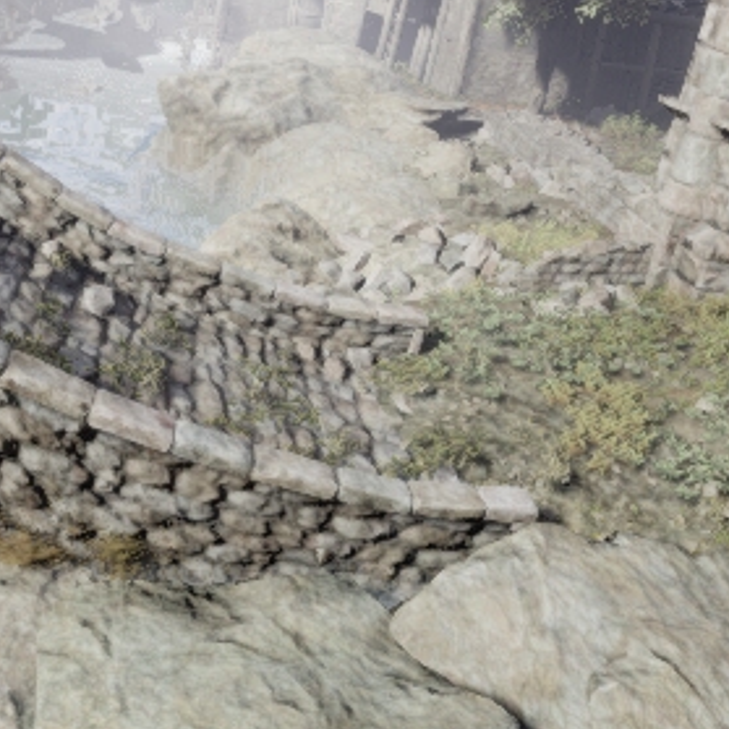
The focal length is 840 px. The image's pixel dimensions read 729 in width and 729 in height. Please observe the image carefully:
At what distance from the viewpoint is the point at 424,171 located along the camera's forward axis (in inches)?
739

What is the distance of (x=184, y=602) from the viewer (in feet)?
23.5

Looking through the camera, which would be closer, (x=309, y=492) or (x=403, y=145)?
(x=309, y=492)

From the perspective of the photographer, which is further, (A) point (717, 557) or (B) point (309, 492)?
(A) point (717, 557)

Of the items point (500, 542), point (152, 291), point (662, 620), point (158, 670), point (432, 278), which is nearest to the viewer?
point (158, 670)

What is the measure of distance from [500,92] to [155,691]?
33.0 meters

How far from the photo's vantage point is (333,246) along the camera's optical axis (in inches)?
607

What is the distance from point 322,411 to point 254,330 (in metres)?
1.71

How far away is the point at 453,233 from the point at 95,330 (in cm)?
844

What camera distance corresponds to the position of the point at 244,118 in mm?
21508

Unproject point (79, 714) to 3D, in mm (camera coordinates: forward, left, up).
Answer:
(6056, 1841, -2155)

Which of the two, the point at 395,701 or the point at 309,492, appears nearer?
the point at 395,701

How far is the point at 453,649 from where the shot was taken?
23.1 ft

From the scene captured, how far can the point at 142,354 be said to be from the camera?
905 centimetres

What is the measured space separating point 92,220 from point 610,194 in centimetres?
1013

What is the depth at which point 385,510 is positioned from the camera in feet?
25.3

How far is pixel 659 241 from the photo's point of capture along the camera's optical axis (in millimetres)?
12609

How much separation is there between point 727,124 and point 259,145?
43.9ft

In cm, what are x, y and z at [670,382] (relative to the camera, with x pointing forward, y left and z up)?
(1039, -369, -11)

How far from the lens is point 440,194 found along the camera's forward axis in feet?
57.0

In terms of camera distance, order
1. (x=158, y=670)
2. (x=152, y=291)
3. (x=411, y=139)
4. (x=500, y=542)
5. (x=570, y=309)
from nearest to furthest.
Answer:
(x=158, y=670) < (x=500, y=542) < (x=152, y=291) < (x=570, y=309) < (x=411, y=139)

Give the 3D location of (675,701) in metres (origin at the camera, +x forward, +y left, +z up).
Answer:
(6.54, -2.18, -2.24)

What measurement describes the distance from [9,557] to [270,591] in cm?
211
